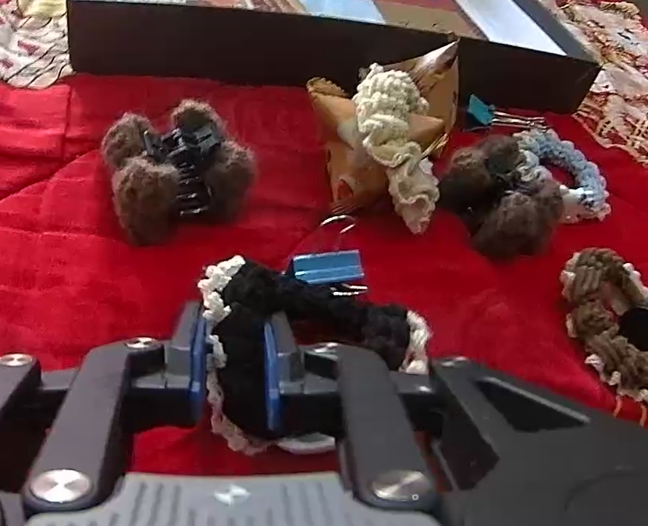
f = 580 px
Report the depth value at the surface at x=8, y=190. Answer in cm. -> 19.7 centimetres.
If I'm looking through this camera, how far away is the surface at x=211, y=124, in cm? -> 20.8 centimetres.
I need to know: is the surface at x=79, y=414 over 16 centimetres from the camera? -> No.
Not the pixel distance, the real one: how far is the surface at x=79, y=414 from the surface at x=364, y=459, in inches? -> 1.6 inches.
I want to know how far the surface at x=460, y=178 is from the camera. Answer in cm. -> 24.8 centimetres.
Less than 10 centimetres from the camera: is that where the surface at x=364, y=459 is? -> Yes.
